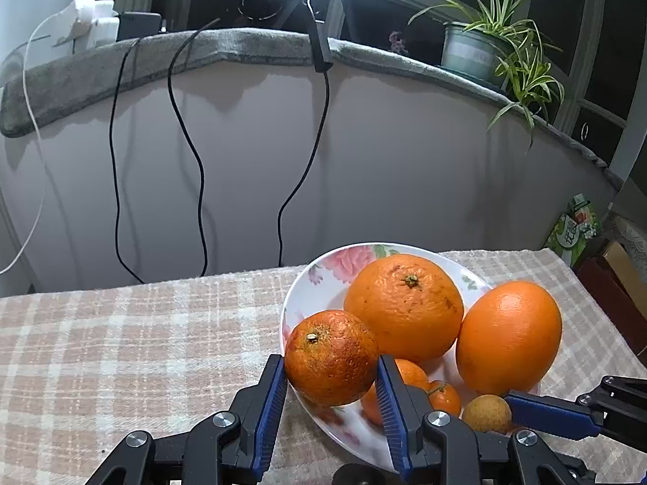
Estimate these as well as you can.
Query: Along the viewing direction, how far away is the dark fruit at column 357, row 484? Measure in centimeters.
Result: 11.8 cm.
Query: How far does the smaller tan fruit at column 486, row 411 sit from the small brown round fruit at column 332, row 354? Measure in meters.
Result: 0.077 m.
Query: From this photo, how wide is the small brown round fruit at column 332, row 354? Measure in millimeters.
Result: 35 mm.
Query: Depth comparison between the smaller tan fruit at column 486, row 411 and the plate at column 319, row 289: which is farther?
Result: The plate.
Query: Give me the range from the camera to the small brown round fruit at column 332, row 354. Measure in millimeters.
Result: 104 mm.
